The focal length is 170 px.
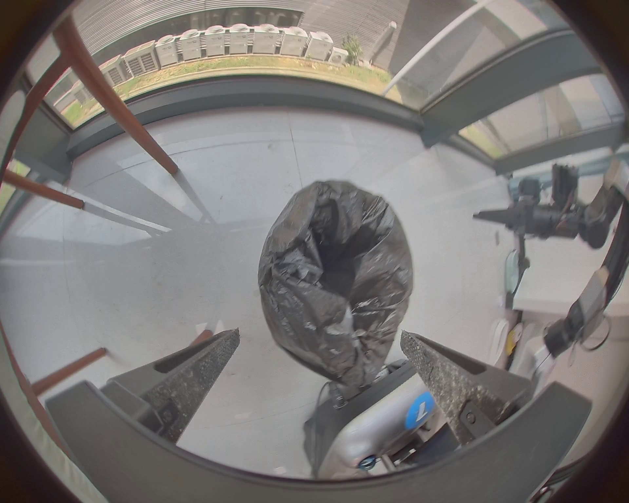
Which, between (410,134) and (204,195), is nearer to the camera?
(204,195)

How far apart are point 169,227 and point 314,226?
0.360 meters

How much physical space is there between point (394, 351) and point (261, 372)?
45.0 centimetres

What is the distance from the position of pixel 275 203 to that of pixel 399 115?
2.087 feet

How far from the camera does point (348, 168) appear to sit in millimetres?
489

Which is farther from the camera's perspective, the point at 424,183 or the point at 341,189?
the point at 424,183

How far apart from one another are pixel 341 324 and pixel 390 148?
674mm

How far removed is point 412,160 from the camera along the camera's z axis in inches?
23.91

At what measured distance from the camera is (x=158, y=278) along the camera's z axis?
1.005 ft

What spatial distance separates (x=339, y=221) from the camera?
21.2 cm

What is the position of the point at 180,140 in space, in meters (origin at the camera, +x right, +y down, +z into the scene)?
(-0.356, -0.295, 0.325)

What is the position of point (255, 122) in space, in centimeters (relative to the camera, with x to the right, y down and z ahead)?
(-16.8, -36.5, 39.7)

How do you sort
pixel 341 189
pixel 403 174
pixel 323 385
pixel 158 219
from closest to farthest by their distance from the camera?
pixel 341 189 → pixel 158 219 → pixel 323 385 → pixel 403 174

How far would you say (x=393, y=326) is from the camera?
22.2 cm

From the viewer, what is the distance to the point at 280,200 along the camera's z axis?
1.358 ft

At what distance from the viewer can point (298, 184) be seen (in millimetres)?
433

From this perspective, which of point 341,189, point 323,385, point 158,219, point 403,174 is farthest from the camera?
point 403,174

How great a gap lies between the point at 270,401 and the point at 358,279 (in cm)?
43.9

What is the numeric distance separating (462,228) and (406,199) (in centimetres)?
47.8

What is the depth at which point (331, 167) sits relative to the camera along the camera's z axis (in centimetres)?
46.9

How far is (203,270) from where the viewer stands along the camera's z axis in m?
0.346

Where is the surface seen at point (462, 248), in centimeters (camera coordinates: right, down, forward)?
(77.8, -1.7, 72.0)
